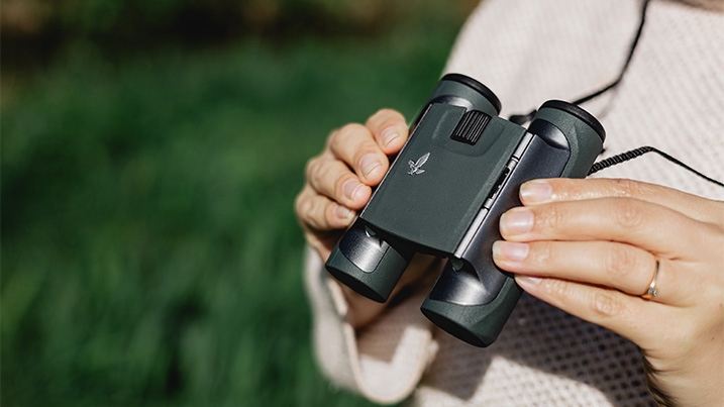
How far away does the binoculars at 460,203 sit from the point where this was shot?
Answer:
About 16.6 inches.
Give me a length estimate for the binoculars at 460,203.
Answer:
About 4.3 inches.
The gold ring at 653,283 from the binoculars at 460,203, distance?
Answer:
About 3.3 inches.
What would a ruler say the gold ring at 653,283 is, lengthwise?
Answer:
About 0.7 inches.
